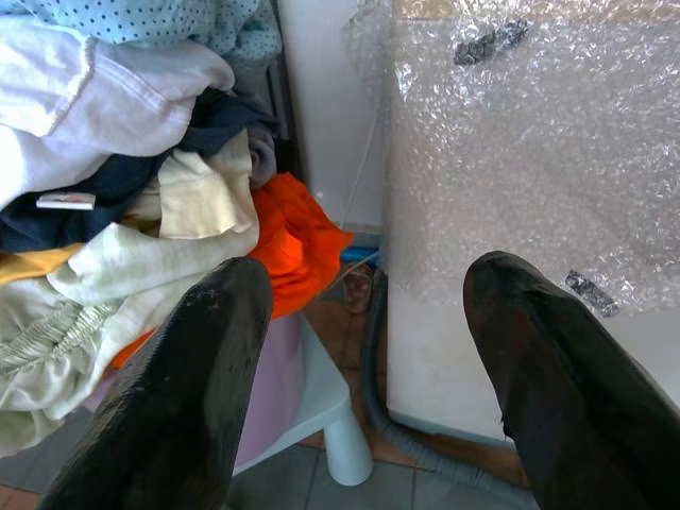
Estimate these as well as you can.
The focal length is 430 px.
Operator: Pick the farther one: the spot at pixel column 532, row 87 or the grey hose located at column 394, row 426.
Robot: the grey hose located at column 394, row 426
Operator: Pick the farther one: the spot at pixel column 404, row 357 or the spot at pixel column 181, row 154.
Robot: the spot at pixel column 404, row 357
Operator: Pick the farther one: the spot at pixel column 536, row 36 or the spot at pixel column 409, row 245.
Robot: the spot at pixel column 409, row 245
